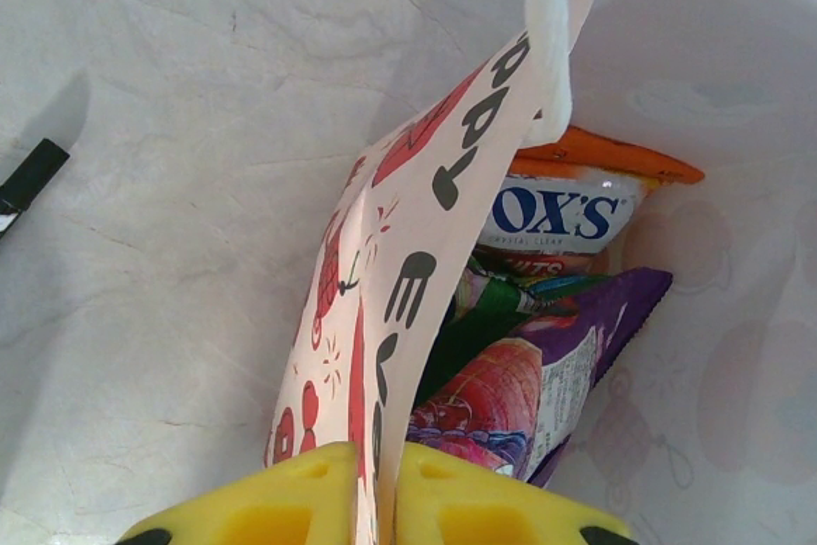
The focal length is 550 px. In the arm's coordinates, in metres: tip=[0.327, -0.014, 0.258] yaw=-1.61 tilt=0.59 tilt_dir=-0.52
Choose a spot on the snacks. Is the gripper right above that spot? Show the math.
Snacks: pixel (504, 295)
Where the gripper would land: (248, 348)
Error right in the image: about 0.094 m
Error up in the image: about 0.030 m
Image right, in the arm's axes = (cos(yaw), sin(yaw)) = (cos(-1.61), sin(-1.61)) = (-0.039, -0.999)
Image up, in the arm's axes = (-sin(yaw), cos(yaw)) = (0.999, -0.039)
Move = error right * image right + error up * image up = 0.094 * (-0.039, -0.999) + 0.030 * (0.999, -0.039) = (0.026, -0.095) m
Goal = tip + move = (0.327, -0.014) + (0.026, -0.095) = (0.353, -0.109) m
Length of the move = sqrt(0.026^2 + (-0.095)^2) = 0.098 m
Lined up (within 0.02 m)? 0.098 >= 0.02, so no
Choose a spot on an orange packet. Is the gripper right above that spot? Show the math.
Orange packet: pixel (588, 198)
Where the gripper would land: (248, 348)
Error right in the image: about 0.130 m
Error up in the image: about 0.071 m
Image right, in the arm's axes = (cos(yaw), sin(yaw)) = (cos(-1.61), sin(-1.61)) = (-0.039, -0.999)
Image up, in the arm's axes = (-sin(yaw), cos(yaw)) = (0.999, -0.039)
Move = error right * image right + error up * image up = 0.130 * (-0.039, -0.999) + 0.071 * (0.999, -0.039) = (0.066, -0.133) m
Goal = tip + move = (0.327, -0.014) + (0.066, -0.133) = (0.393, -0.147) m
Length of the move = sqrt(0.066^2 + (-0.133)^2) = 0.148 m
Lined up (within 0.02 m)? 0.148 >= 0.02, so no
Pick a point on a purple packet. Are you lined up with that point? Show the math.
Purple packet: pixel (588, 332)
Where the gripper would land: (248, 348)
Error right in the image: about 0.111 m
Error up in the image: about 0.015 m
Image right, in the arm's axes = (cos(yaw), sin(yaw)) = (cos(-1.61), sin(-1.61)) = (-0.039, -0.999)
Image up, in the arm's axes = (-sin(yaw), cos(yaw)) = (0.999, -0.039)
Move = error right * image right + error up * image up = 0.111 * (-0.039, -0.999) + 0.015 * (0.999, -0.039) = (0.011, -0.111) m
Goal = tip + move = (0.327, -0.014) + (0.011, -0.111) = (0.338, -0.125) m
Length of the move = sqrt(0.011^2 + (-0.111)^2) = 0.112 m
Lined up (within 0.02 m)? 0.112 >= 0.02, so no
